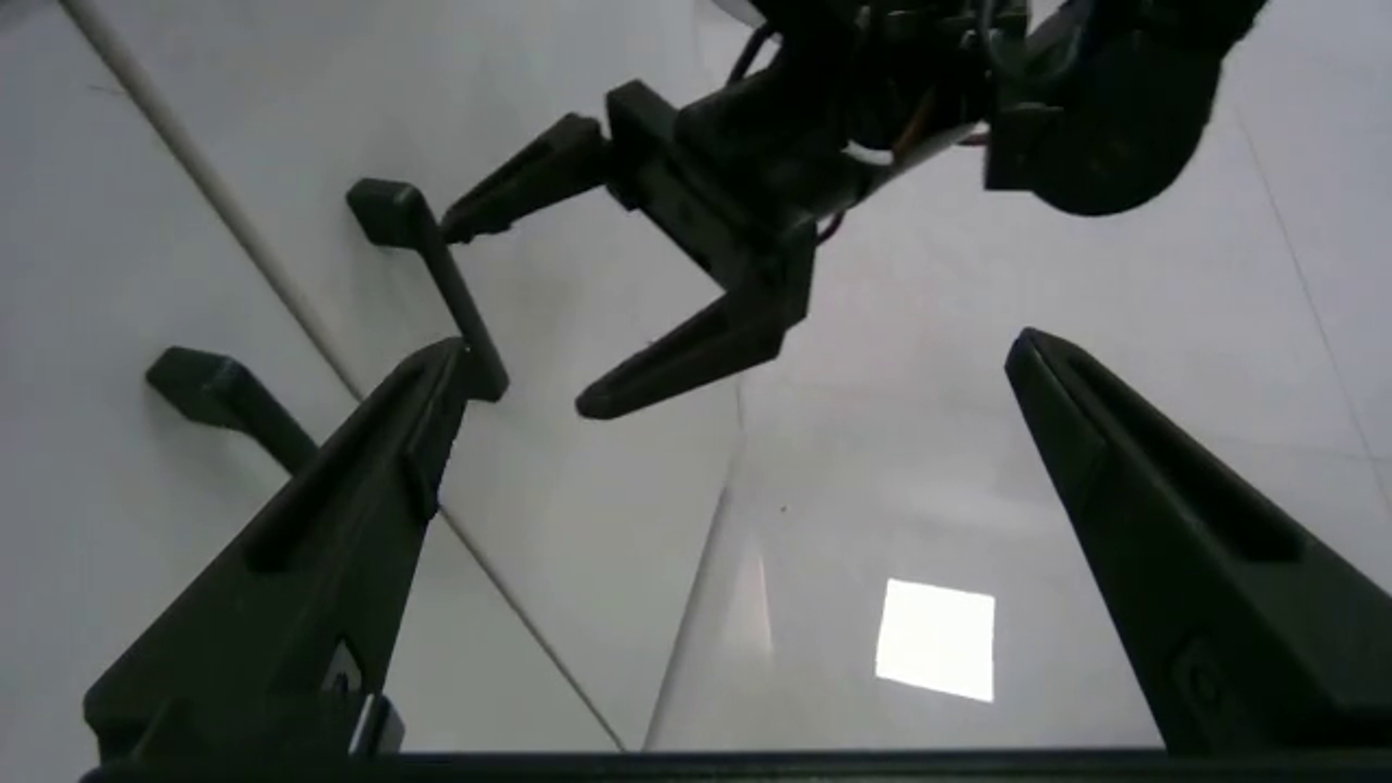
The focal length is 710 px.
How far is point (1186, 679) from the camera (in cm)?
8.5
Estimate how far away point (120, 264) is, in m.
0.188
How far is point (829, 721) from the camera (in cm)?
74.5
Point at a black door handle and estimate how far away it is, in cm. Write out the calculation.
Pixel: (205, 381)
Edges: (223, 427), (252, 374)
Span in pixels = √((252 - 223)² + (427 - 374)²) = 60 px
Real span ≈ 1.8 cm
Distance from the camera = focal length × real span / span in pixels = 710 × 1.8 / 60 = 21.3 cm
